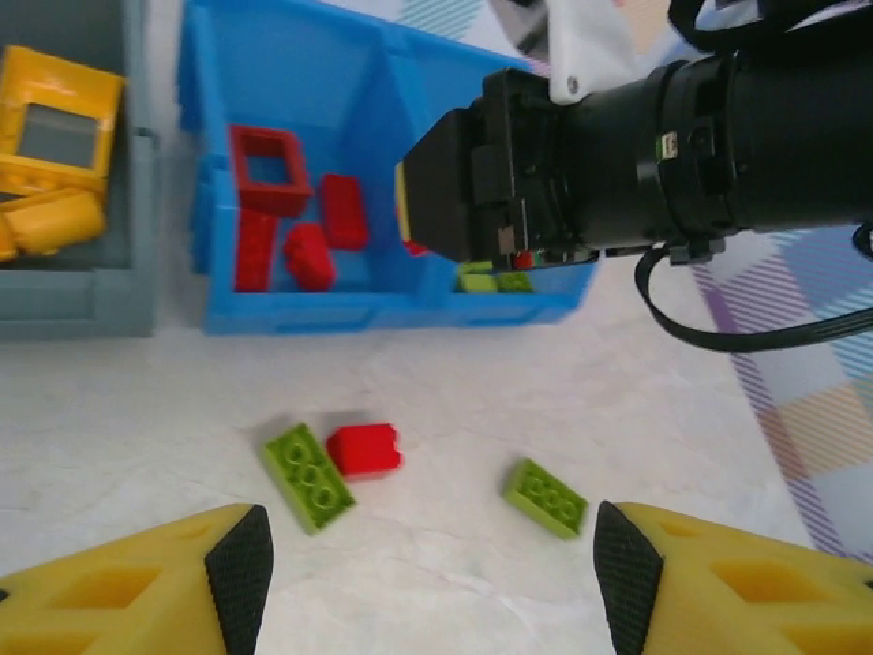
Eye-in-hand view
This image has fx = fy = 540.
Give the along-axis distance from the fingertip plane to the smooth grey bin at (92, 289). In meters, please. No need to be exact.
0.20 m
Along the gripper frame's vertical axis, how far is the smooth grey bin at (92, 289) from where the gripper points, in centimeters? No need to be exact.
down by 3 cm
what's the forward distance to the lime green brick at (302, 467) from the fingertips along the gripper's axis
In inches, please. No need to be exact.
8 in
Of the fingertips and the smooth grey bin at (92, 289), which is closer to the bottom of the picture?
the fingertips
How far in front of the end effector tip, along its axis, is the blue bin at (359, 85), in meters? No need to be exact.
0.44 m
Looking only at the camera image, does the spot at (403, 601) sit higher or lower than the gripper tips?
lower
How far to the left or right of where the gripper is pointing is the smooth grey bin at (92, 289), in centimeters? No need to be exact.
left by 18 cm
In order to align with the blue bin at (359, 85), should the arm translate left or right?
left
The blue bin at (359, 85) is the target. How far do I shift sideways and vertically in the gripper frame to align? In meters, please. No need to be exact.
left by 0.06 m, up by 0.06 m
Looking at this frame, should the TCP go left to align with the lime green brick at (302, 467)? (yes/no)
yes
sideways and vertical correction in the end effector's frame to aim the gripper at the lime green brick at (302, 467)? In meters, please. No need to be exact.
left by 0.08 m, down by 0.16 m
